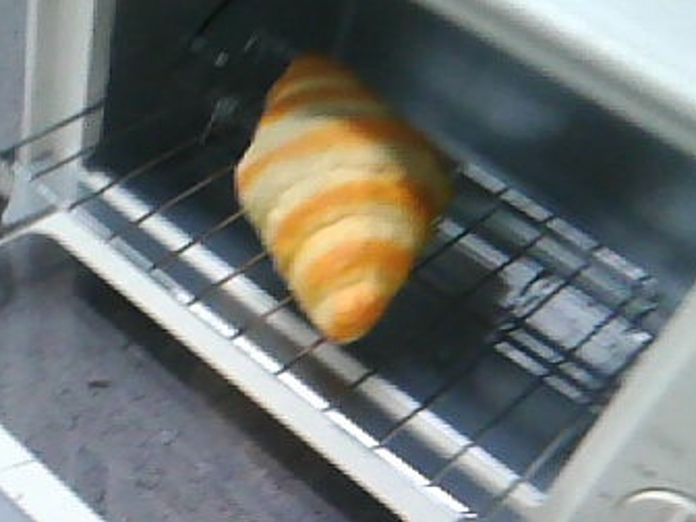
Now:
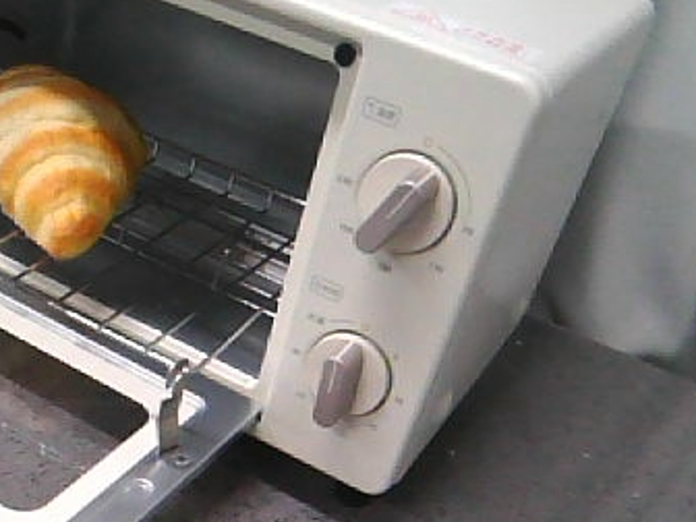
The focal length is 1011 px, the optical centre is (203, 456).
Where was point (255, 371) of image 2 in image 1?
[539, 487]
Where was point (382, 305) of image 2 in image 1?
out of view
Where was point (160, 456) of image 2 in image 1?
out of view
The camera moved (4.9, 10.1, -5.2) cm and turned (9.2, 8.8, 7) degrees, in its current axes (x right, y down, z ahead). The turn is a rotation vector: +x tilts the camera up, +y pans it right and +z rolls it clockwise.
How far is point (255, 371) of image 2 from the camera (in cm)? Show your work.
In image 1: (539, 487)
Lens distortion: small
With the camera's turn undone = (539, 487) rotated by (-9.2, -8.8, -7) degrees = (388, 616)
Parallax in y = 616 - 371 = 245 px
Pixels from centre = 616 - 456 = 160 px
Depth = (focal length × move down - pixels from centre × move ahead) / parallax = (1011 × 10.1 - 160 × (-5.2)) / 245 = (10211.1 - (-832)) / 245 = 11043.1 / 245 = 45.1 cm
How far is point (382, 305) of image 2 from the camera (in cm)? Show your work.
In image 1: out of view, so can't triangulate
Estimated depth ≈ 38.3 cm
